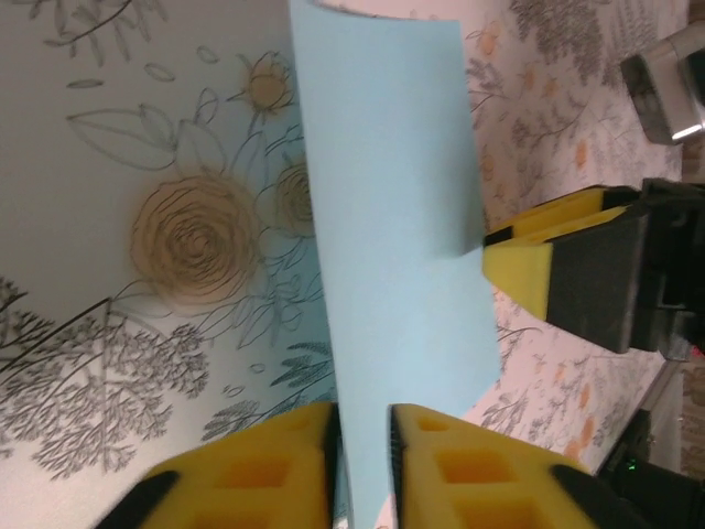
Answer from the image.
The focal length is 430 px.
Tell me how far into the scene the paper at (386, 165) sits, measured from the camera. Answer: ~17.7 centimetres
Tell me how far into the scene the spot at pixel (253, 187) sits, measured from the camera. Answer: ~13.8 centimetres
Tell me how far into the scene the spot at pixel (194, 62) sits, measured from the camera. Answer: ~12.2 centimetres
